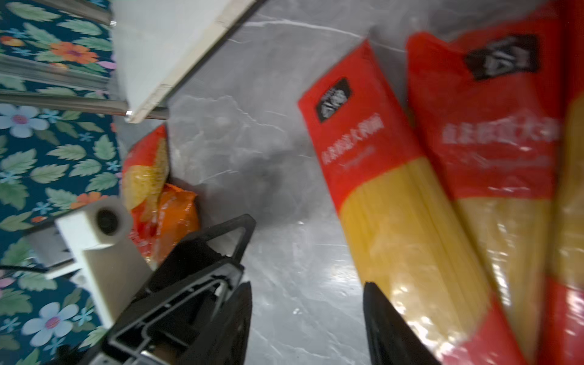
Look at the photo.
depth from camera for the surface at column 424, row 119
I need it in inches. 5.6 inches.
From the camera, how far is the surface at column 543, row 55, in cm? 10.4 centimetres or so.
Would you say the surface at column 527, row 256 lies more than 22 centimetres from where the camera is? No
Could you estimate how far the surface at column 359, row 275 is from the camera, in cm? 17.4 centimetres from the camera.
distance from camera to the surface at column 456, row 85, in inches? The depth is 4.9 inches.
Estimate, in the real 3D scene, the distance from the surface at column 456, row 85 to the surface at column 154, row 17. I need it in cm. Just about 36.9 centimetres.
